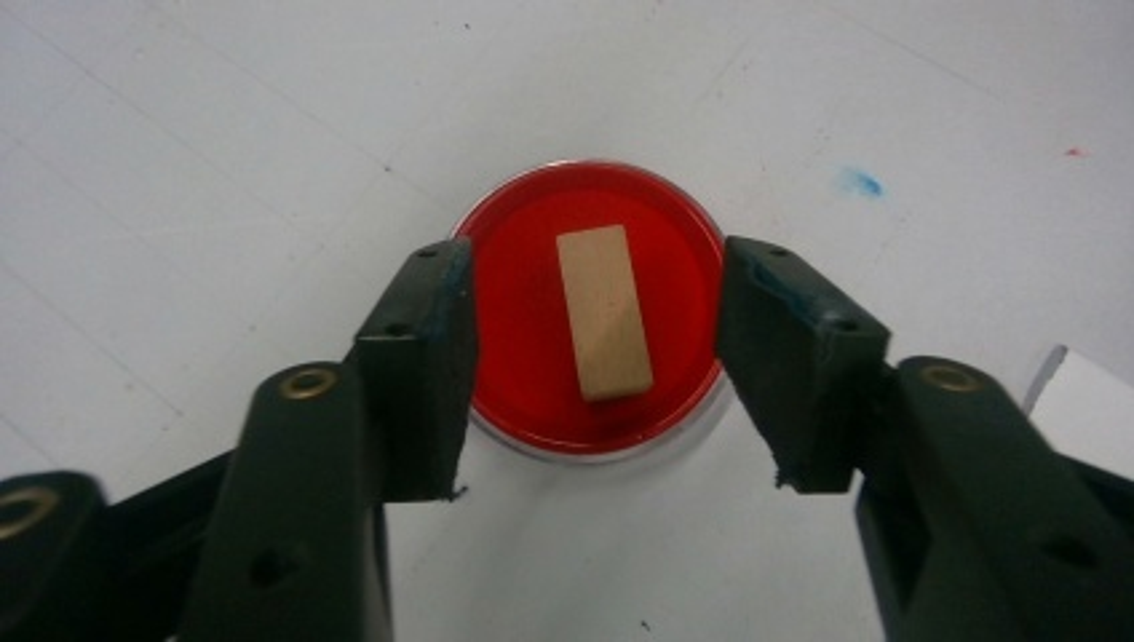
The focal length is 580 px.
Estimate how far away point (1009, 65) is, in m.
0.171
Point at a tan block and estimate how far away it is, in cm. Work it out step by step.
Location: (603, 311)
Edges: (590, 231), (618, 397)
Span in pixels = sqrt((618 - 590)**2 + (397 - 231)**2) = 168 px
Physical span ~ 3.6 cm
Depth = focal length * physical span / span in pixels = 580 * 3.6 / 168 = 12.4 cm
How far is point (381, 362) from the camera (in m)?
0.074
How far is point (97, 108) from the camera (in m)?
0.183
